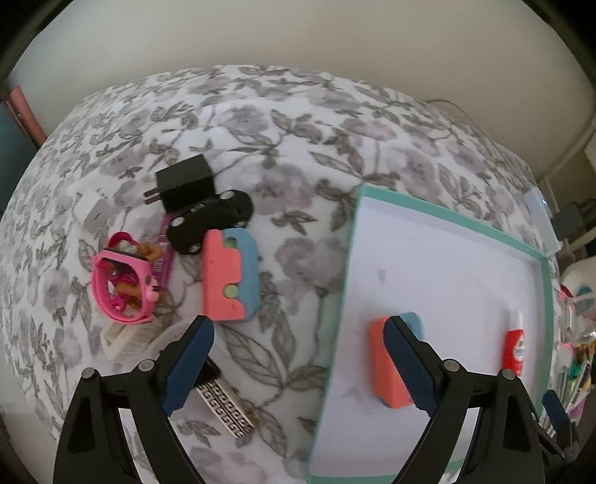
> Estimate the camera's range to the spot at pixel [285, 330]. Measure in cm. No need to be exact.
Roughly 16 cm
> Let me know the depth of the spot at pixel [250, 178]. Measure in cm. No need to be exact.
Roughly 20 cm
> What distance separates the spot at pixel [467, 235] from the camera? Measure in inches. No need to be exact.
Roughly 7 in
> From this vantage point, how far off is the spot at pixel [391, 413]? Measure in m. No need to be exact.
Roughly 0.13 m
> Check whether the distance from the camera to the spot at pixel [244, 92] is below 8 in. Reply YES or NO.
NO
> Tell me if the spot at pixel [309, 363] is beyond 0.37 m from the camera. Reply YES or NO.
NO
